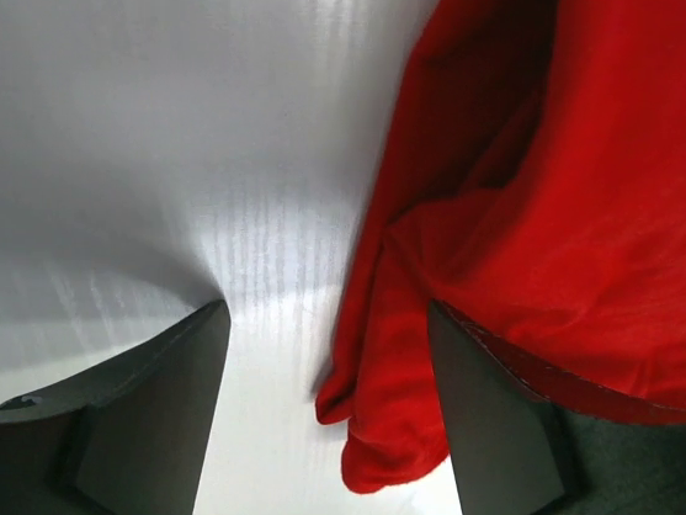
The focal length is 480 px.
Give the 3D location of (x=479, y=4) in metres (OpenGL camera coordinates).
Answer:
(0.029, 0.054, -0.104)

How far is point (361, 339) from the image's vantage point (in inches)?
6.49

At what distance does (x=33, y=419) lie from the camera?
5.9 centimetres

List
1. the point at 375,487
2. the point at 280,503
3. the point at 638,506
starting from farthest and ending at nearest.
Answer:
the point at 280,503
the point at 375,487
the point at 638,506

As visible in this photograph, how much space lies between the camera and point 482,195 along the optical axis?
0.124m

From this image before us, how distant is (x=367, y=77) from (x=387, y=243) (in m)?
0.049

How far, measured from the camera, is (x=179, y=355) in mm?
104

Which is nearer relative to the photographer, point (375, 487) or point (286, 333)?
point (286, 333)

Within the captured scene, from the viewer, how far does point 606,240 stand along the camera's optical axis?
5.72 inches

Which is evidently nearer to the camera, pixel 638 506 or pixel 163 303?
pixel 638 506

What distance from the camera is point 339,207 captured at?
136 millimetres

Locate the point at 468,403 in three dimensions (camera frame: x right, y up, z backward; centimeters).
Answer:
(2.8, -3.2, -10.9)

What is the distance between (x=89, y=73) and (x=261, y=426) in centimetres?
15.1

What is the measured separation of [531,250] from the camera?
0.128 m

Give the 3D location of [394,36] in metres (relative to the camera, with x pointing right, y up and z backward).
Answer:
(0.011, 0.049, -0.108)

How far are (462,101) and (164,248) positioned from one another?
84 millimetres

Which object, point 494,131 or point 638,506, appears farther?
point 494,131

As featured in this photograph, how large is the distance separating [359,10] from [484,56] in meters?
0.032

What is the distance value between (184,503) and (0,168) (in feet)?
0.273

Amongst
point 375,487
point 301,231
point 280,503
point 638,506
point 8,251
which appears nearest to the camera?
point 638,506

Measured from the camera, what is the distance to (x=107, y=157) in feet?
0.342

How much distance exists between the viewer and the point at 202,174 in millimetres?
115
